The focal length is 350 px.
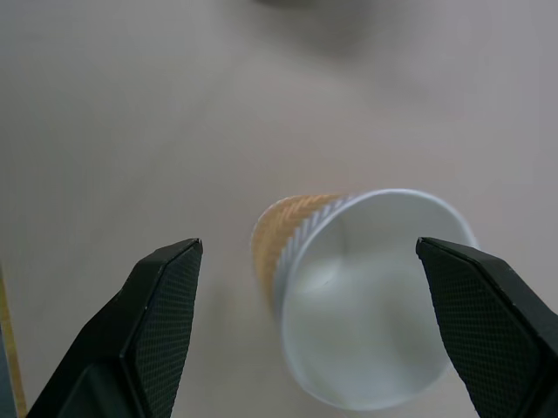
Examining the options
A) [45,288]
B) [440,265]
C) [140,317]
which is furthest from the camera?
[45,288]

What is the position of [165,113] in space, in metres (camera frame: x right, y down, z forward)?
(-0.053, -0.046, 0.166)

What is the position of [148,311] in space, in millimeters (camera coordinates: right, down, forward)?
(-23, 19, 63)

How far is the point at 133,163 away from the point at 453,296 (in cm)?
14.4

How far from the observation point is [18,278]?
15.7 cm

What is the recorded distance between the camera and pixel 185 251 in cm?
8.8

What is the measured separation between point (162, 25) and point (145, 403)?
159 millimetres

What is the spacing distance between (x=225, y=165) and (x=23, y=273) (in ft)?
0.35

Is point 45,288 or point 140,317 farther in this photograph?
point 45,288

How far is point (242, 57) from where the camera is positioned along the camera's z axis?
17.2cm

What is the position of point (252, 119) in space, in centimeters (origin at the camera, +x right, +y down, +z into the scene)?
(-1.1, -4.6, 17.8)

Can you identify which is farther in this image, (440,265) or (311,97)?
(311,97)

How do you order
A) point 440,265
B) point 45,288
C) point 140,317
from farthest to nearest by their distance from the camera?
point 45,288 > point 440,265 > point 140,317

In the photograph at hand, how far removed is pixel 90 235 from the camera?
162 mm

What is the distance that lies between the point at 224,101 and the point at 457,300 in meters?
0.14

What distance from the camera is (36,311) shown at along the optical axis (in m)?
0.16

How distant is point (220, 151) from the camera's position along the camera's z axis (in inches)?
6.91

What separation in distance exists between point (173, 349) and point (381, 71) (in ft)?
0.59

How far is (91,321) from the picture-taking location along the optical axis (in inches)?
2.40

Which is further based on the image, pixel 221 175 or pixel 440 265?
pixel 221 175

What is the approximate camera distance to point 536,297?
0.07 metres

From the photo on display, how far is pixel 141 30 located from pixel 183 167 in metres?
0.07

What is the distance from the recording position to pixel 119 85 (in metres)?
0.16
